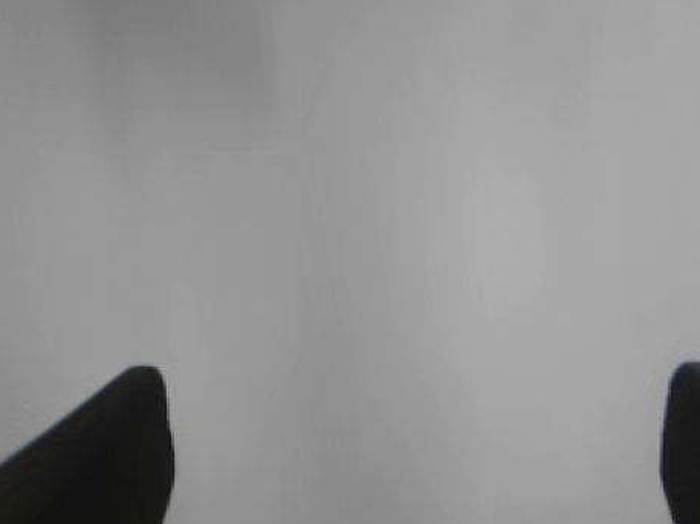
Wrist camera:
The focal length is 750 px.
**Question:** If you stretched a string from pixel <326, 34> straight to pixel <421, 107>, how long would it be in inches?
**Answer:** 1.4

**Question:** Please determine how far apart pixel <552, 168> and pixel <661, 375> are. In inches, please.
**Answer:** 3.4

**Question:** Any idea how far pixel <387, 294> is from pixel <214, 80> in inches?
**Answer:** 3.5

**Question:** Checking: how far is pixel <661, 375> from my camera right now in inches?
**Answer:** 10.2

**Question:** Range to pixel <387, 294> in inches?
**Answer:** 10.1

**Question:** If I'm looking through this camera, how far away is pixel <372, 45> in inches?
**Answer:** 8.6

